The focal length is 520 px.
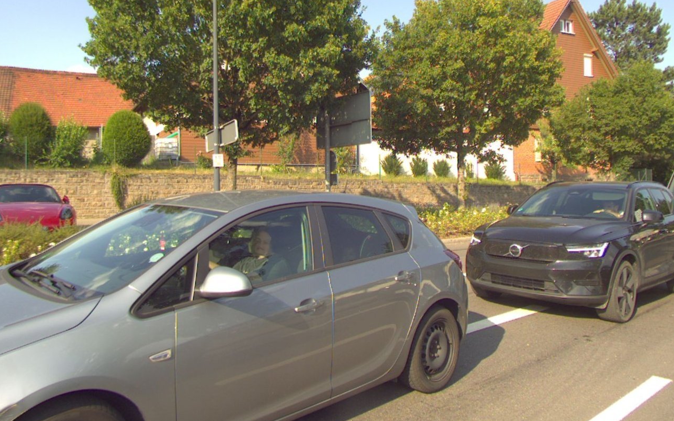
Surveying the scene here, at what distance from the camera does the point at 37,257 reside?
3293 millimetres

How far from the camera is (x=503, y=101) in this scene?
724 inches

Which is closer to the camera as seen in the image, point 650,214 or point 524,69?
point 650,214

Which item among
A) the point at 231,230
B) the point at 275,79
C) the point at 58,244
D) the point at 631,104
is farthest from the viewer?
the point at 631,104

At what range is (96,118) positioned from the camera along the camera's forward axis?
117 ft

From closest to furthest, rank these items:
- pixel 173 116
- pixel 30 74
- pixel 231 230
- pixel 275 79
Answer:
pixel 231 230 < pixel 275 79 < pixel 173 116 < pixel 30 74

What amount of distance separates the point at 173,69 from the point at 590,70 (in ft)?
115

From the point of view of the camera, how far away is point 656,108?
23.6m

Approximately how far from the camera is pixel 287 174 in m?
25.8

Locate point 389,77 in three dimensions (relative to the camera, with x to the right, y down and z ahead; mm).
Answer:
(1829, -4550, 18604)

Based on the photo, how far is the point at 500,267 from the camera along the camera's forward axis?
6679 mm

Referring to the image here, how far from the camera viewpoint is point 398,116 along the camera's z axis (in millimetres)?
18360

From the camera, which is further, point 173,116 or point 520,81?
point 520,81

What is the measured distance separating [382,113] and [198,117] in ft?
21.4

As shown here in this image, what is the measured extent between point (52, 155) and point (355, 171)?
15815mm

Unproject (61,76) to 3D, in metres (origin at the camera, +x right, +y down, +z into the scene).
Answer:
(-22.24, -10.41, 39.88)

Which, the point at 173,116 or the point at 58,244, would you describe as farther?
the point at 173,116

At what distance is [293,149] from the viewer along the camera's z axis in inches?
1074

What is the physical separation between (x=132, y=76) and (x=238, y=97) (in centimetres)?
390

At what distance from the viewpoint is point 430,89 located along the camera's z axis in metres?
17.0

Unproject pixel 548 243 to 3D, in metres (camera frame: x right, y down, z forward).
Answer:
(2.39, 0.36, 6.25)

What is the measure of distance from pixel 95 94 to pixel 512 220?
39366 mm

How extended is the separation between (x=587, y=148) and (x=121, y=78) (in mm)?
21670
